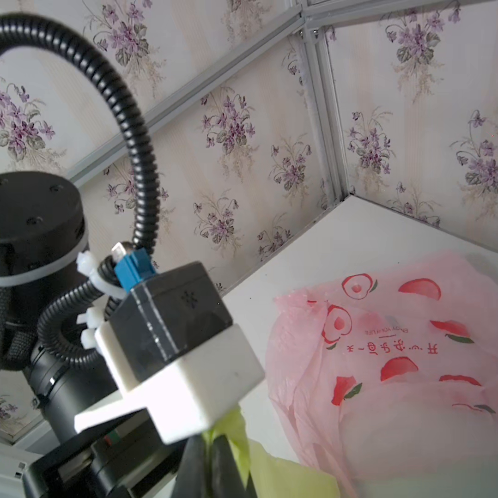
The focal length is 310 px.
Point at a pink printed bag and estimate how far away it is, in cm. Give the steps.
Pixel: (414, 374)
Edges: (427, 259), (474, 455)
Span in pixels = √((474 − 427)² + (455 − 259)²) = 202 px
Actual span ≈ 27.8 cm
Depth = focal length × actual span / span in pixels = 310 × 27.8 / 202 = 42.7 cm
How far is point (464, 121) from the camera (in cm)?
48.6
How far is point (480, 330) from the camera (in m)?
0.459
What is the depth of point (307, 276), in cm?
67.4
